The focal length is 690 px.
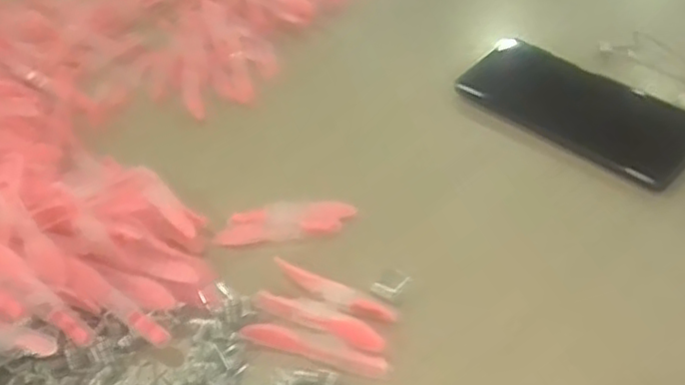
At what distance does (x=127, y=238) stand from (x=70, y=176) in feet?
0.330

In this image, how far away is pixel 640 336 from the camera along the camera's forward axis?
0.350 m

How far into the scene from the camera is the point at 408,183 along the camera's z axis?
1.444 ft

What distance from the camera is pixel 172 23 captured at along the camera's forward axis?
591 mm

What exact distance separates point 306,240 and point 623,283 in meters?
0.180

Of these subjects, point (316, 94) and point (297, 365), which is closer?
point (297, 365)

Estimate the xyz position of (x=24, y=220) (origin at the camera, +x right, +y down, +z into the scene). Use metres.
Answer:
(-0.179, 0.016, 0.388)

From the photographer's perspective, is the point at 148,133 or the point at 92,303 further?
the point at 148,133

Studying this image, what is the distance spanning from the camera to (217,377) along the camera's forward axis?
352 millimetres

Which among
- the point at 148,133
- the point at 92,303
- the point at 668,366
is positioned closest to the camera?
the point at 668,366

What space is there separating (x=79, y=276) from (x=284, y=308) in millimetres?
113

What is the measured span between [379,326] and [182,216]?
0.480 ft

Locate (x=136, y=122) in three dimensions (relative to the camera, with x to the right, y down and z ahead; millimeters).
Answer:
(-153, -52, 511)

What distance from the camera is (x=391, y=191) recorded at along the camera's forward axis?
43.5cm

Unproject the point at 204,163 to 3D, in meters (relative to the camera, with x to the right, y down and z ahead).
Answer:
(-0.096, -0.020, 0.477)

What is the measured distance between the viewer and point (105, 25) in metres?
0.600

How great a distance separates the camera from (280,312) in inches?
14.76

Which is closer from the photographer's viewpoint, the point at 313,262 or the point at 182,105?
the point at 313,262

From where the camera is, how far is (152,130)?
1.647ft

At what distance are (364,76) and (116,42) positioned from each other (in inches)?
8.81

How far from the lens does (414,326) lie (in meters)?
0.360

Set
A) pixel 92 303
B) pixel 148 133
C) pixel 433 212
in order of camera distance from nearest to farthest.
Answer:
pixel 92 303 < pixel 433 212 < pixel 148 133

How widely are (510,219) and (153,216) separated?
21.6 cm
